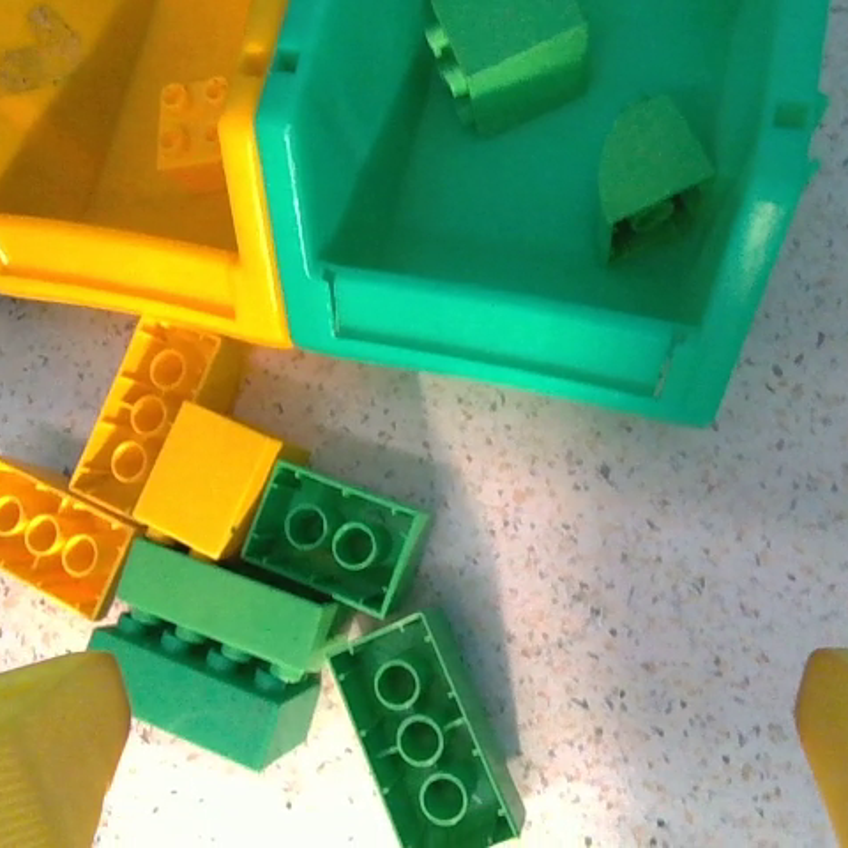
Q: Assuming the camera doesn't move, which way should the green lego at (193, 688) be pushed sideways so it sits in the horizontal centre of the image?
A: right
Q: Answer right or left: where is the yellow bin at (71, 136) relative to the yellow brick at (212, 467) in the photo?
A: left
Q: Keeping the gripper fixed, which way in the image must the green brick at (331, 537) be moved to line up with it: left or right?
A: right
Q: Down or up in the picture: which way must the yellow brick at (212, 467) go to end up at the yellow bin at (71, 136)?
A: up
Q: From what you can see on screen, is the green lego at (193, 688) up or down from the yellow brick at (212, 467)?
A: down
